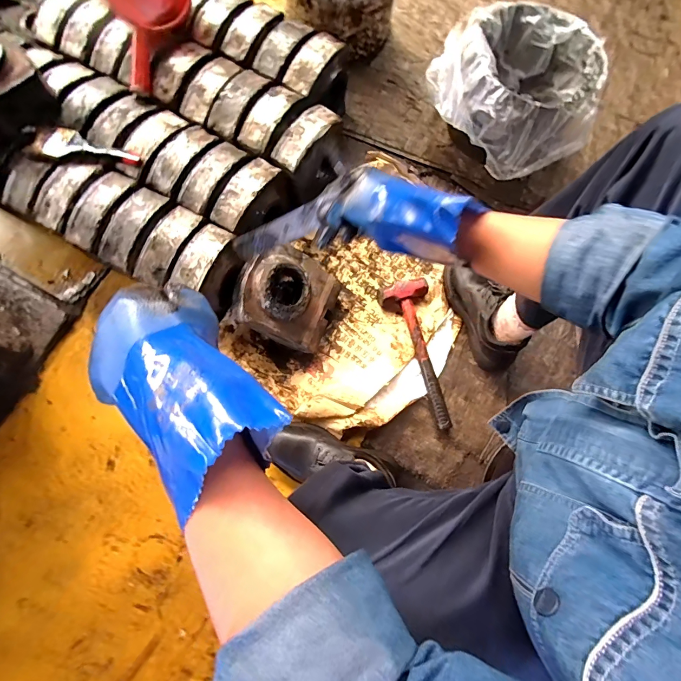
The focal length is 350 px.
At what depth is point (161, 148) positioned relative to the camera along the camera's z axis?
64.7cm

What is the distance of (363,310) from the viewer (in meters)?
0.763

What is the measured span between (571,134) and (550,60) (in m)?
0.208

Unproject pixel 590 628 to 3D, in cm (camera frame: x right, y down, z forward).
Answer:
(12.6, 14.6, 17.9)

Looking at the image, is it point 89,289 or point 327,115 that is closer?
point 327,115

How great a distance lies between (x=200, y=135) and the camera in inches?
26.45

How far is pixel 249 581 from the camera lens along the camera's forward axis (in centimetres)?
20.4

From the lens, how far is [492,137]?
0.733 metres

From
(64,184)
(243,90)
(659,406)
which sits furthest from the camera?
(243,90)

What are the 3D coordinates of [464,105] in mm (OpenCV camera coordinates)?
(254, -479, 724)

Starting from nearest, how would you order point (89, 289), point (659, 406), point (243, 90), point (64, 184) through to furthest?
point (659, 406), point (64, 184), point (243, 90), point (89, 289)

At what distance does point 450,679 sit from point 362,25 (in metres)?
1.069

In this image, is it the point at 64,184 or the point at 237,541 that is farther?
the point at 64,184

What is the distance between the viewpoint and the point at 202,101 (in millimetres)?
683

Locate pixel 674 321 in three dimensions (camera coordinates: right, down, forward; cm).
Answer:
(20.5, -1.1, 21.8)

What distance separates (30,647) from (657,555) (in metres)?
0.927

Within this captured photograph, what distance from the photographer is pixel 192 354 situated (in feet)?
0.798

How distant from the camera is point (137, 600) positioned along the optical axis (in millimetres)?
640

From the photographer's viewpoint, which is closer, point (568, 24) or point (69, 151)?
point (69, 151)

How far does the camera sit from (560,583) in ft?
0.690

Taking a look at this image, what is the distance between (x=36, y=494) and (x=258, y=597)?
707 millimetres

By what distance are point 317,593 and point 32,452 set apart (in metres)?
0.749

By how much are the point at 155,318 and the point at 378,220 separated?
251mm
